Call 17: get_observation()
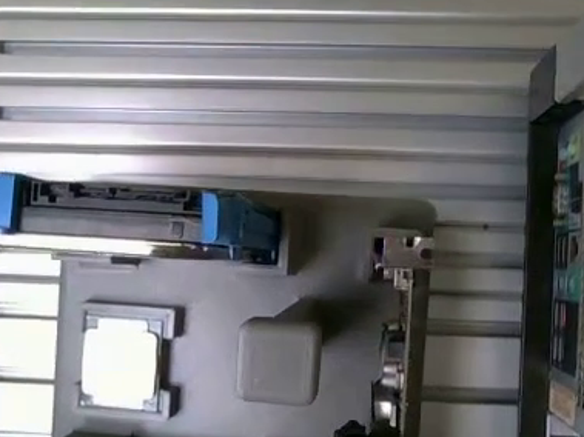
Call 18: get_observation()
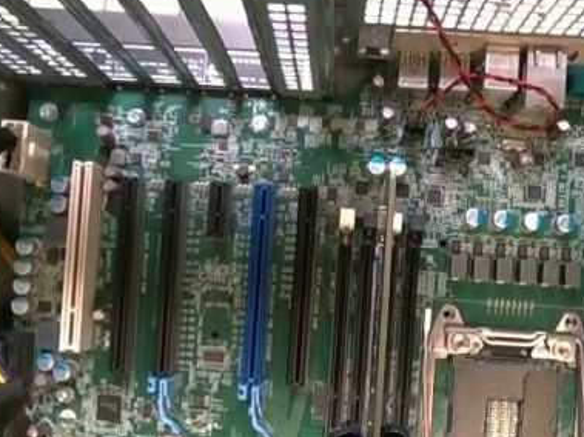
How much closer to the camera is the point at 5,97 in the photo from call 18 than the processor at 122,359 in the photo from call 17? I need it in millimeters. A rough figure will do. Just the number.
51
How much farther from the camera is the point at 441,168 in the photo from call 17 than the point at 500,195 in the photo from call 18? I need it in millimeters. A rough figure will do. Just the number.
76
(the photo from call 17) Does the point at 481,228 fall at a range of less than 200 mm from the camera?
no
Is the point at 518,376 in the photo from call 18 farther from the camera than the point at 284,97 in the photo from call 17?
no
